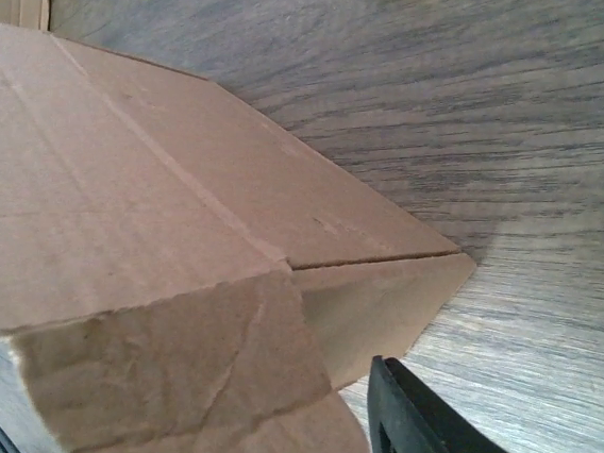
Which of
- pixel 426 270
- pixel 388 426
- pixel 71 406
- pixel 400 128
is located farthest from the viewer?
pixel 400 128

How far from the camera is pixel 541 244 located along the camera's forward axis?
135 mm

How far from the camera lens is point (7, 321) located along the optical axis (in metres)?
0.05

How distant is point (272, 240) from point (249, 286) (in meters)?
0.02

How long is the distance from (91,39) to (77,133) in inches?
13.33

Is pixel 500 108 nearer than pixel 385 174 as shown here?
Yes

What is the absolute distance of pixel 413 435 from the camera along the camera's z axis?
70mm

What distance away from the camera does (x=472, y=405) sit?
146 mm

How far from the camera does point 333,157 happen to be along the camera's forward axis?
190mm

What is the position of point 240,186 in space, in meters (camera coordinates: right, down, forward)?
(-0.016, -0.010, 0.108)

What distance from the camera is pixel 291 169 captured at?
147mm

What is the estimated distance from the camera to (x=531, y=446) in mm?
134

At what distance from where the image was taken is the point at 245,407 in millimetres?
59

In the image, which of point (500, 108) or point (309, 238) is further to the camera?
point (500, 108)

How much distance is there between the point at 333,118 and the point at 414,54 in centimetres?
4.3

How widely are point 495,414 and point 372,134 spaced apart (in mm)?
114

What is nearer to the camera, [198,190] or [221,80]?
[198,190]

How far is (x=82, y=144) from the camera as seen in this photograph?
0.09m

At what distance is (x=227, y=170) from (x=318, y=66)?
0.349 feet

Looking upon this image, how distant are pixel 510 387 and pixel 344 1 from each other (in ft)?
0.56

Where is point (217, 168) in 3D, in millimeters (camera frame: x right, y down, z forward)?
(-23, -16, 113)

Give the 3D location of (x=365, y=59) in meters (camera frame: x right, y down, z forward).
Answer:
(0.027, -0.072, 0.181)

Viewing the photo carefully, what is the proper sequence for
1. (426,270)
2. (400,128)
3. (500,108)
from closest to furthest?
(426,270), (500,108), (400,128)
